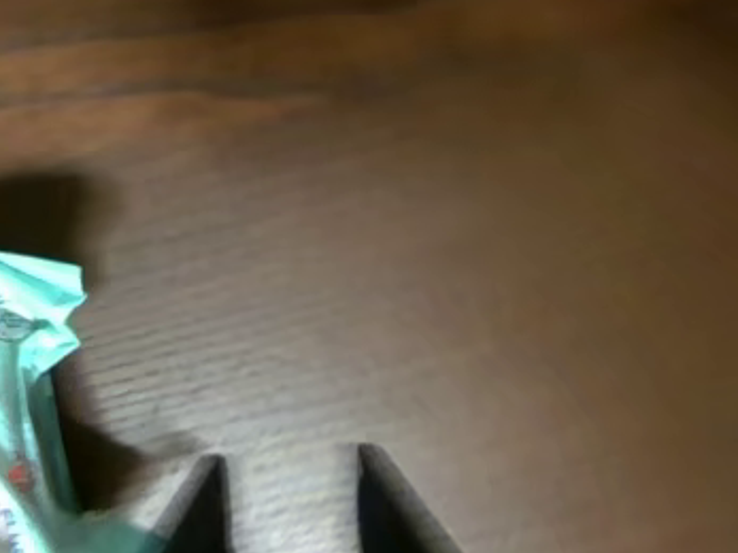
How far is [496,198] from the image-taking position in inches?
7.94

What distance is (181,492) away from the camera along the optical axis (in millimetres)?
201

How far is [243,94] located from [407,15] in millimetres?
49

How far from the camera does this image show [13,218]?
179mm

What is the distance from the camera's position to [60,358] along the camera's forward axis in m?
0.19

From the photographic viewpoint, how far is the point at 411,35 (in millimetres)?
190

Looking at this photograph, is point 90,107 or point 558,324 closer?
point 90,107

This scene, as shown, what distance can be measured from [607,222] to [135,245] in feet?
0.44

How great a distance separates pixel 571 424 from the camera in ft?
0.71

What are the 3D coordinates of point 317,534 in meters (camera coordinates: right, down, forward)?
(-0.016, 0.078, 0.211)

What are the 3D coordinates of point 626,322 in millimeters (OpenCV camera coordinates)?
(74, 13, 215)

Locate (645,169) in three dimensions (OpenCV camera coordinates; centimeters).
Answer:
(7.8, -3.1, 20.8)

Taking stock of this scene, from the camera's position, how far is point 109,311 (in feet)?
0.62

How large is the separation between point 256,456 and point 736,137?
16.6 cm

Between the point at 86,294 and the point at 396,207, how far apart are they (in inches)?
3.58

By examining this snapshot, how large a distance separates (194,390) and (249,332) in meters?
0.02

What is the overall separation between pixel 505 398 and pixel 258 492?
3.09 inches

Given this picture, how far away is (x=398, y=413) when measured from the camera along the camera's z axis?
0.21 m

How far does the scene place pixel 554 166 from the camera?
203 mm

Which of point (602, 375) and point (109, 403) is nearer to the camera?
point (109, 403)

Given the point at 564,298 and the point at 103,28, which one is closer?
the point at 103,28
